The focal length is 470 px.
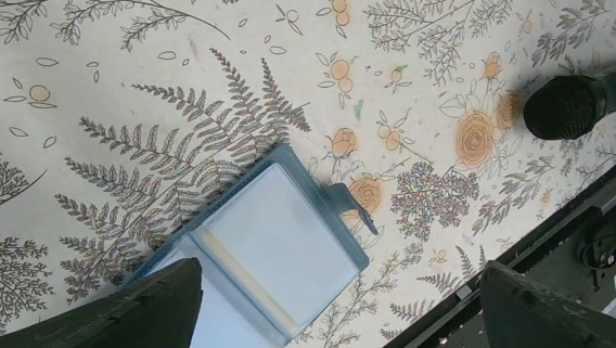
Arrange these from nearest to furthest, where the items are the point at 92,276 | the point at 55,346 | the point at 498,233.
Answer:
1. the point at 55,346
2. the point at 92,276
3. the point at 498,233

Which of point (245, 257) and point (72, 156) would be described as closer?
point (72, 156)

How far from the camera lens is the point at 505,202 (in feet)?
1.229

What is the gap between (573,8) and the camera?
14.86 inches

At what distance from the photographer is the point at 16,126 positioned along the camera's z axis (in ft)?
0.705

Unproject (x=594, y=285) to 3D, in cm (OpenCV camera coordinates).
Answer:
(29.8, 11.5, 45.2)

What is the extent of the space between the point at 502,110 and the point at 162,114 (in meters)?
0.252

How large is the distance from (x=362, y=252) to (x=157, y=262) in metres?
0.130

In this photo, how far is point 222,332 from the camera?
0.258 metres

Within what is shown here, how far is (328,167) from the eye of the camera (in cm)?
29.1

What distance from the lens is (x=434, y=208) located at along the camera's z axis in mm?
338

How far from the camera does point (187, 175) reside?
0.251m

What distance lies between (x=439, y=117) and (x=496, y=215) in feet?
0.346

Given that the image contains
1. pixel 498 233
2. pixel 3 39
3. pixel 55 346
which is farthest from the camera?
pixel 498 233

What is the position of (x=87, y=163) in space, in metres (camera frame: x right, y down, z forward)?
(-0.104, -0.005, 0.229)

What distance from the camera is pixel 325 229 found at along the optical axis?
11.12 inches

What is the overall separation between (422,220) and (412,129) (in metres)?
0.067

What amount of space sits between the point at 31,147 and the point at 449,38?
25.6cm

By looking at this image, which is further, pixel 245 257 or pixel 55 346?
pixel 245 257

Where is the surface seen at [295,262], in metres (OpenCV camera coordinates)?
(-0.007, 0.053, 0.277)

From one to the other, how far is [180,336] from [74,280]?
13.0 centimetres

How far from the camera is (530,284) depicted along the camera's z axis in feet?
0.363

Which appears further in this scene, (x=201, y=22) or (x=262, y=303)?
(x=262, y=303)
